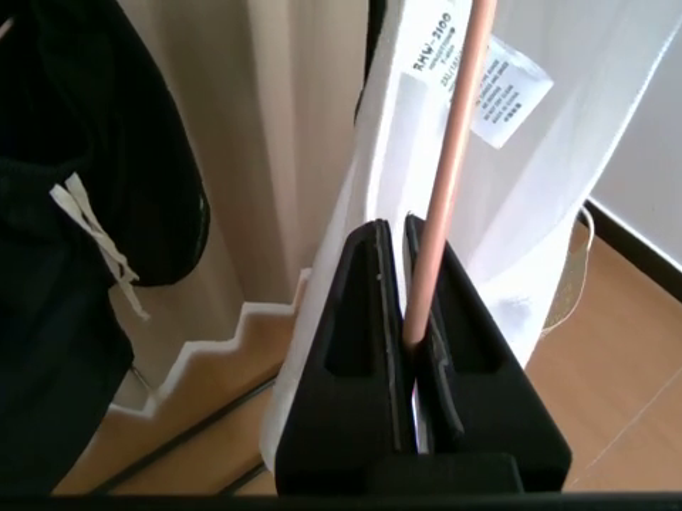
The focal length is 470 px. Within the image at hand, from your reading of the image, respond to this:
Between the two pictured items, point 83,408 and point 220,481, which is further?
point 220,481

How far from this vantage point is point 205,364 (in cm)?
119.2

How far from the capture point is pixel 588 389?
1.127m

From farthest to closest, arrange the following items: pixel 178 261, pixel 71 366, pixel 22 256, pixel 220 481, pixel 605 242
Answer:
pixel 605 242 → pixel 220 481 → pixel 178 261 → pixel 71 366 → pixel 22 256

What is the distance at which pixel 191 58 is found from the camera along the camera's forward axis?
639 mm

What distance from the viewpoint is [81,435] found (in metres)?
0.494

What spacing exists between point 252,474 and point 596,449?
794mm

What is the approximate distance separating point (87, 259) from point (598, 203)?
1.446 m

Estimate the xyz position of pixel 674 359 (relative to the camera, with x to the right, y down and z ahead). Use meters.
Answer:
(0.883, 0.277, 1.168)

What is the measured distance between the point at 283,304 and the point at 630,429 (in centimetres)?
91.4

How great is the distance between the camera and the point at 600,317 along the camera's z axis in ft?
4.128

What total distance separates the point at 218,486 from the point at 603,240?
1.317m

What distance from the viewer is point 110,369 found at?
52.3 centimetres

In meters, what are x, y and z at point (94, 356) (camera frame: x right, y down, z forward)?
(-0.256, 0.106, 0.484)

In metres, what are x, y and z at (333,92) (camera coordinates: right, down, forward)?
(-0.014, -0.282, 0.793)

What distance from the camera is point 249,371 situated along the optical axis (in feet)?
3.863

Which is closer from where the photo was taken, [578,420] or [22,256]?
[22,256]

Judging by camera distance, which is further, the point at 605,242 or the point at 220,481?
the point at 605,242

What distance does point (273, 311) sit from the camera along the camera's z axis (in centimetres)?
125.3

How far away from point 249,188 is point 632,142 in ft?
3.440

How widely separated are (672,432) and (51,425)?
4.153 ft

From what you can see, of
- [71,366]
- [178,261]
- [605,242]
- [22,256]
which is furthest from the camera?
[605,242]

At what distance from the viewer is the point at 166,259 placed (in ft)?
1.884
